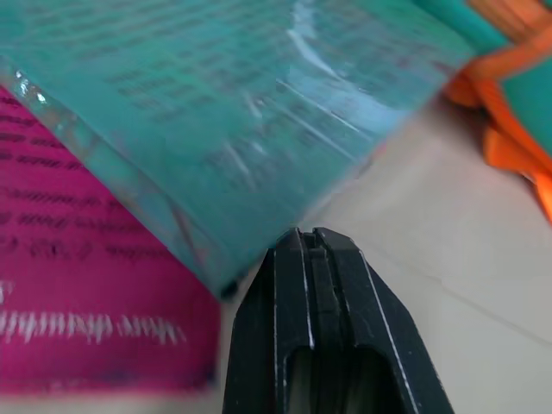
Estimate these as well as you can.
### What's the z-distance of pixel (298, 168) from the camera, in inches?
3.4in

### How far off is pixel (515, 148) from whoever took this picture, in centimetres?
16.4cm

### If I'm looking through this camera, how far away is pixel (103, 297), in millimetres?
78mm

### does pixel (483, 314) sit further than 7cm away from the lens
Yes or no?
Yes

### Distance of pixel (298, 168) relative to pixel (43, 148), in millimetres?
69mm

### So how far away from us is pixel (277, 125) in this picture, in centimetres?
9.4cm

